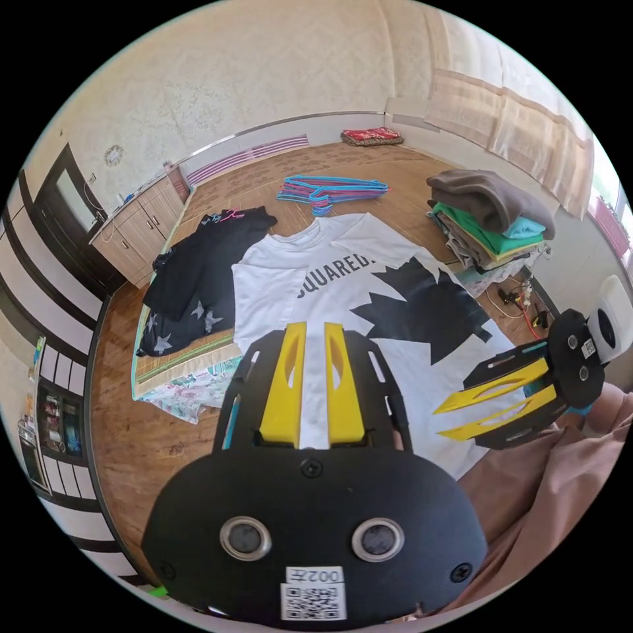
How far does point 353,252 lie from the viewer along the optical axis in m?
0.537

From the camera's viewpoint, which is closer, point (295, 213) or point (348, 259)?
point (348, 259)

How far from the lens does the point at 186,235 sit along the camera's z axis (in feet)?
2.778

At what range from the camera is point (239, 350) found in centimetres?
46.2

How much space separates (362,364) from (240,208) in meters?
1.099

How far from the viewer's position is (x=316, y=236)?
595 millimetres

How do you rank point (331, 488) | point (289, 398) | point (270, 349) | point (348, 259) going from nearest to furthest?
point (331, 488), point (289, 398), point (270, 349), point (348, 259)

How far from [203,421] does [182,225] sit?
131.1 centimetres

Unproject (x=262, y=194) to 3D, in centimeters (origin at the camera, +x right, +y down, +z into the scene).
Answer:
(-33.6, -74.2, 90.1)

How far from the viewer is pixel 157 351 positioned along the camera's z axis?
471mm

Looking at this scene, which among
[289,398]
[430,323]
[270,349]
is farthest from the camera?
[430,323]

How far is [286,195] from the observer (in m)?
0.790

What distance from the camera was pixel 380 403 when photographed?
71 millimetres

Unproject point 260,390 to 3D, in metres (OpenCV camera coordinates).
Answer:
(-0.026, 0.030, 0.076)

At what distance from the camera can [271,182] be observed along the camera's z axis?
1000mm

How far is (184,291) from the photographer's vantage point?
0.557m

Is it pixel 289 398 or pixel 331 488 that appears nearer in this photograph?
pixel 331 488

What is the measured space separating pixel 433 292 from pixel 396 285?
0.103 metres

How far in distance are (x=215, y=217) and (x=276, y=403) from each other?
1.129m

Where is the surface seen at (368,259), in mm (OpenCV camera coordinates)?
(141, -185, 516)

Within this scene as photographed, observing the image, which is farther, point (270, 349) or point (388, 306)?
point (388, 306)

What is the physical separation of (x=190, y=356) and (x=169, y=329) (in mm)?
146

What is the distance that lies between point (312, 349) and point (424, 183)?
1143 mm
